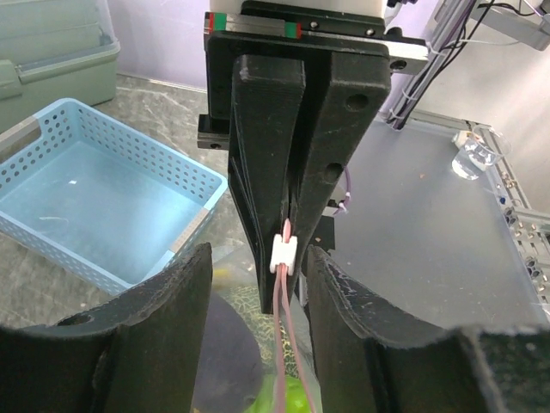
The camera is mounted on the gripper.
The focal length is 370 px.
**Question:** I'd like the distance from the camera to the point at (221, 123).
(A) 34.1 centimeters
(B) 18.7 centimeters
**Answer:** B

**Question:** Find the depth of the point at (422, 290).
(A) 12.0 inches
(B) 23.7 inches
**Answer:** B

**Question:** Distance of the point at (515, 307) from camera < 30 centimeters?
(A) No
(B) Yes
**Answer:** A

